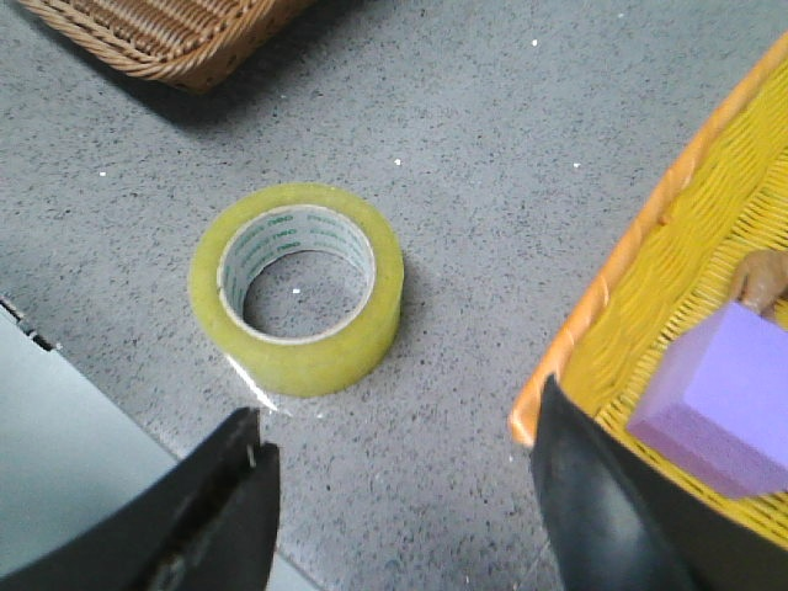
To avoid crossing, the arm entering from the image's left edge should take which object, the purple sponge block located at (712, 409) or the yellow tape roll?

The yellow tape roll

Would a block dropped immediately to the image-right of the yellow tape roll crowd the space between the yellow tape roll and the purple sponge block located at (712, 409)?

Yes

